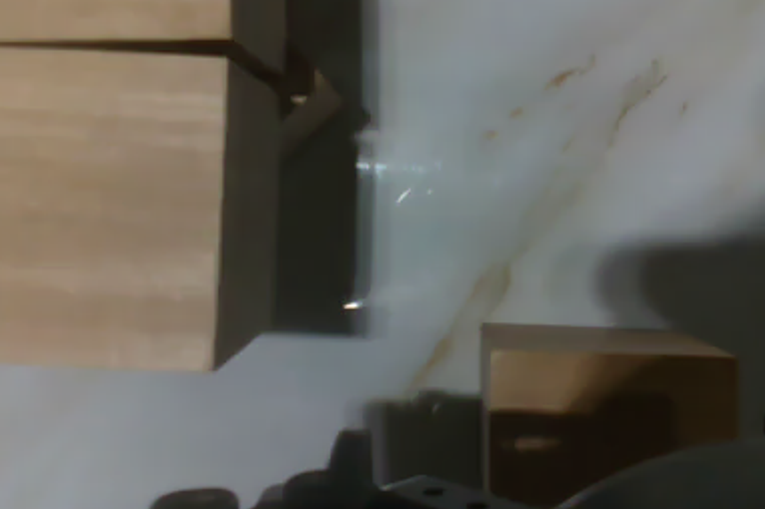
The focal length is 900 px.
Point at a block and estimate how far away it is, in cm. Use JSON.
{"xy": [95, 157], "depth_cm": 15.9}
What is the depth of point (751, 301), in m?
0.266
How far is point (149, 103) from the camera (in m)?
0.158
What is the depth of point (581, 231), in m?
0.267
